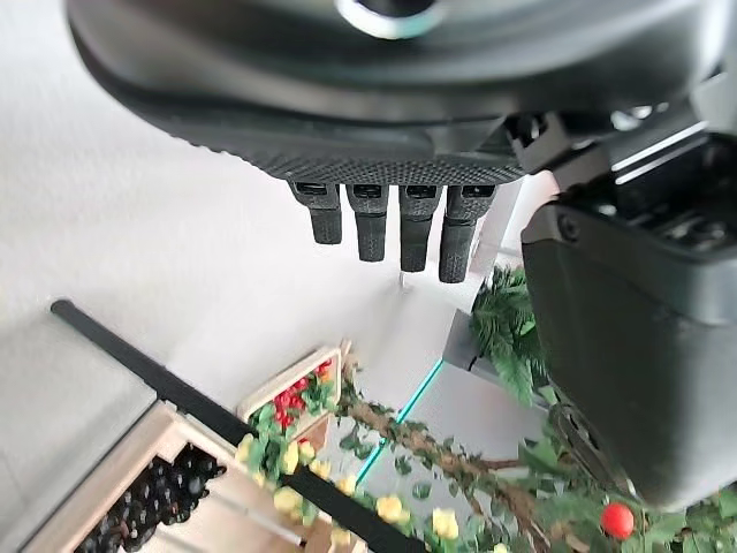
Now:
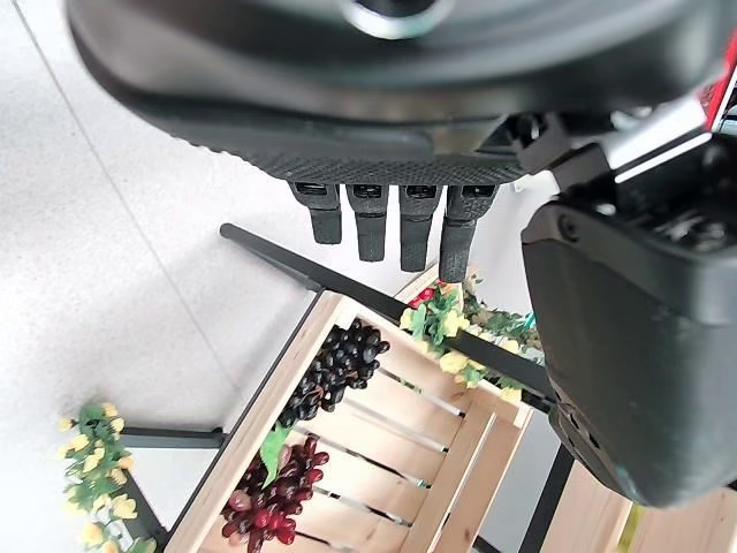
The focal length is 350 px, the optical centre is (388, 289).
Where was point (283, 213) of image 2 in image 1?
[141, 291]
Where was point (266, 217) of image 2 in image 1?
[118, 296]
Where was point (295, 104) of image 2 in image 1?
on the gripper
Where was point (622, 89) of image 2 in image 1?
on the gripper
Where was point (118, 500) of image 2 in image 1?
out of view
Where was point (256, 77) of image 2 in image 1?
on the gripper
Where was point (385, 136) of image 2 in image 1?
on the gripper
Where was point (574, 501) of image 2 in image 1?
out of view
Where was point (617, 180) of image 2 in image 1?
on the gripper
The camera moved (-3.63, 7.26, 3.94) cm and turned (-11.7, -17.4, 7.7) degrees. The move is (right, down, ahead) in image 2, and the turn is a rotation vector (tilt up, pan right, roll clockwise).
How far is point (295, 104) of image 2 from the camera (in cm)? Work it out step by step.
Same point in image 1: it moves with the camera, so can't triangulate
Depth ≈ 5.0 cm
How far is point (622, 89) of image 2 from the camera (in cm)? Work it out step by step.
Same point in image 1: it moves with the camera, so can't triangulate
Depth ≈ 4.6 cm
